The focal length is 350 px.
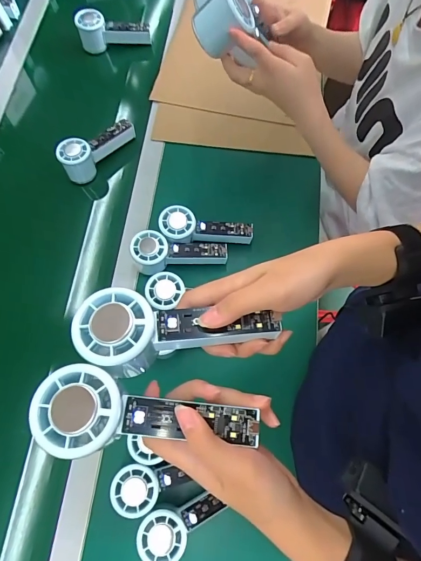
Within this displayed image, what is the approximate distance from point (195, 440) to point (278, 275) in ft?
0.420

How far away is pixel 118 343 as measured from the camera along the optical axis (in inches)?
9.85

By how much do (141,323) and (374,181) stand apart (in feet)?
1.373

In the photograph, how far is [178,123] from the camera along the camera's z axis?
723 millimetres

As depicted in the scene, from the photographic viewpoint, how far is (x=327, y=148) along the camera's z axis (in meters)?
0.543

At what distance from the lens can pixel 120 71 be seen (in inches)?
32.16

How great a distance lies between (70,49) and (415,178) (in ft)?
2.379

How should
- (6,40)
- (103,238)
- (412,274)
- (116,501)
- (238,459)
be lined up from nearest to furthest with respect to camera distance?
(238,459) < (412,274) < (116,501) < (103,238) < (6,40)

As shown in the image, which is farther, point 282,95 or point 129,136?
point 129,136

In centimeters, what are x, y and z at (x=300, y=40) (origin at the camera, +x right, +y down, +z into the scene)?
(13.7, -36.6, 54.1)

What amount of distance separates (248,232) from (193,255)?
0.324ft

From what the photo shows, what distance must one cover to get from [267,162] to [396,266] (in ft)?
1.466

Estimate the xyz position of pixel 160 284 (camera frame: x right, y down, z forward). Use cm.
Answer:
(-7.4, 0.5, 52.1)

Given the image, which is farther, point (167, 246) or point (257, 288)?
point (167, 246)

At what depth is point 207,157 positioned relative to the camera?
0.690 m

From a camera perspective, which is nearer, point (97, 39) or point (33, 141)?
point (97, 39)

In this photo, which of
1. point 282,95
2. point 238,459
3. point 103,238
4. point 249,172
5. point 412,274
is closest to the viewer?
point 238,459

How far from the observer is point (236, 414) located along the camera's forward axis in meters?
0.250

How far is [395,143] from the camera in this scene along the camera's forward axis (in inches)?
19.04

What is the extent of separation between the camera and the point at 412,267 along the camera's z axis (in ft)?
0.959

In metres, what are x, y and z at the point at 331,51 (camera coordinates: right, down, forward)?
(0.198, -0.377, 0.582)

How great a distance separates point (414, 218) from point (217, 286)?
357 mm

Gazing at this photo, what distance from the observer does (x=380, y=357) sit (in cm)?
29.8
